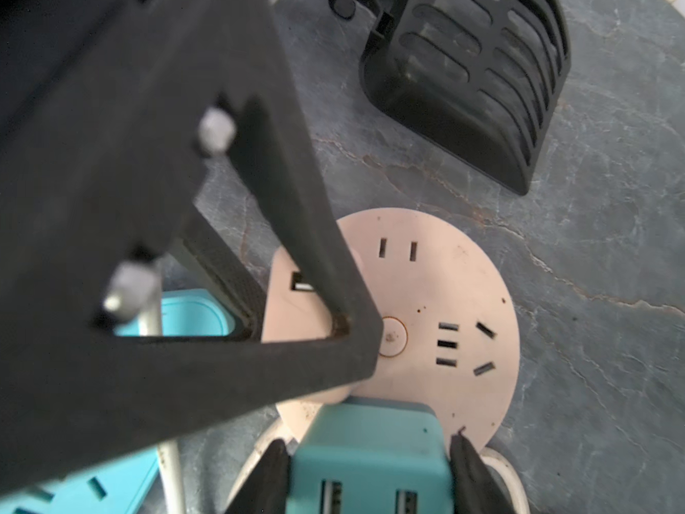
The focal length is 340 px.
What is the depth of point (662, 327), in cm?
20.3
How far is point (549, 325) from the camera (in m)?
0.190
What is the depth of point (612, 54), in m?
0.223
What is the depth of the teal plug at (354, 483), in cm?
7.9
